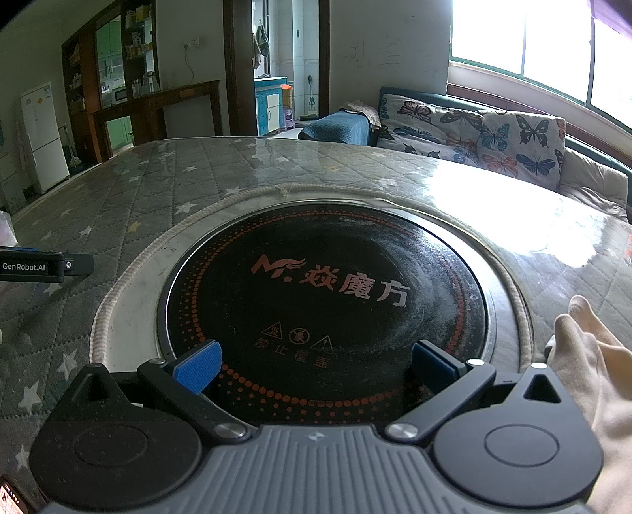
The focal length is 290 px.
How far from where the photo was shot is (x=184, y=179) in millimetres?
346

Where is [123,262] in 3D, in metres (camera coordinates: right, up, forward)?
(-0.164, 0.010, 0.210)

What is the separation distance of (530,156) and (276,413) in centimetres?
175.5

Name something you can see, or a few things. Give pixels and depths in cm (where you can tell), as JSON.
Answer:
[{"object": "fridge", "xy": [43, 138]}, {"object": "round black induction hob", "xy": [327, 285], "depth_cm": 19.6}, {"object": "butterfly-print sofa", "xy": [474, 134], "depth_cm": 129.8}, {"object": "cream-coloured garment", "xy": [593, 367]}]

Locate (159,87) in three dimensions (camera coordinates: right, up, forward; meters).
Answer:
(-1.414, 1.680, 1.955)

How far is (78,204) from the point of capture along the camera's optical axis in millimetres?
319

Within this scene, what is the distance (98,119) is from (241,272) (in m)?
2.39

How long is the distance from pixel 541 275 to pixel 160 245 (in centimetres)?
33.3

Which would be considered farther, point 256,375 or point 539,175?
point 539,175

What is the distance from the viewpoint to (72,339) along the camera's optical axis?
0.15m

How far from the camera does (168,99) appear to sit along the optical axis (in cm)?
148.0

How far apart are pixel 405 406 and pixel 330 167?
12.16 inches

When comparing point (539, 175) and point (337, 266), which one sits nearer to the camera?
point (337, 266)

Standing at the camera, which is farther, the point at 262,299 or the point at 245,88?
the point at 245,88

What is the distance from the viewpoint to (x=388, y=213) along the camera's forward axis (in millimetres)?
273

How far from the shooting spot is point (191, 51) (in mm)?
1727

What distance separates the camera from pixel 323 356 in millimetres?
153

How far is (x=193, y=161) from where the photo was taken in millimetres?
403
